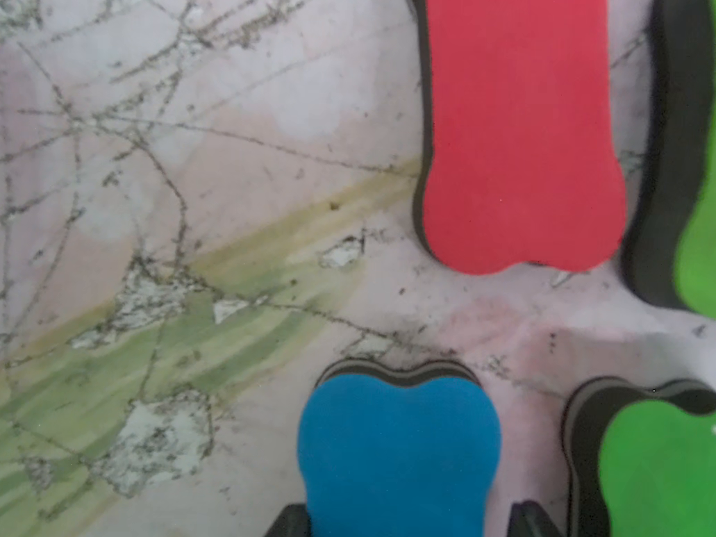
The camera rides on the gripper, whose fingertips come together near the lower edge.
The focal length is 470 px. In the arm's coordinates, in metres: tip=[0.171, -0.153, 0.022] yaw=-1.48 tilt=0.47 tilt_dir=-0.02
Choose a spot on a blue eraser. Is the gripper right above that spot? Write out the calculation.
Blue eraser: at (396, 510)
Going straight down, the gripper lands at: (411, 530)
Offset right in the picture ≈ -0.003 m
Offset up in the picture ≈ 0.007 m
Picture right, in the arm's axes = (cos(yaw), sin(yaw)) = (cos(-1.48), sin(-1.48)) = (0.091, -0.996)
Picture up, in the arm's axes = (-sin(yaw), cos(yaw)) = (0.996, 0.091)
Move = offset right × picture right + offset up × picture up = -0.003 × (0.091, -0.996) + 0.007 × (0.996, 0.091) = (0.007, 0.004) m
Target = tip + move = (0.171, -0.153) + (0.007, 0.004) = (0.178, -0.149) m
Length of the move = √(0.007² + 0.004²) = 0.008 m
Lined up (within 0.02 m)? 0.008 < 0.02, so yes
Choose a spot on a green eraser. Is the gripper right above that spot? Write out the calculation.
Green eraser: at (691, 510)
Going straight down, the gripper lands at: (411, 530)
Offset right in the picture ≈ 0.054 m
Offset up in the picture ≈ 0.006 m
Picture right, in the arm's axes = (cos(yaw), sin(yaw)) = (cos(-1.48), sin(-1.48)) = (0.091, -0.996)
Picture up, in the arm's axes = (-sin(yaw), cos(yaw)) = (0.996, 0.091)
Move = offset right × picture right + offset up × picture up = 0.054 × (0.091, -0.996) + 0.006 × (0.996, 0.091) = (0.011, -0.053) m
Target = tip + move = (0.171, -0.153) + (0.011, -0.053) = (0.182, -0.206) m
Length of the move = √(0.011² + (-0.053)²) = 0.054 m
Lined up (within 0.02 m)? 0.054 ≥ 0.02, so no
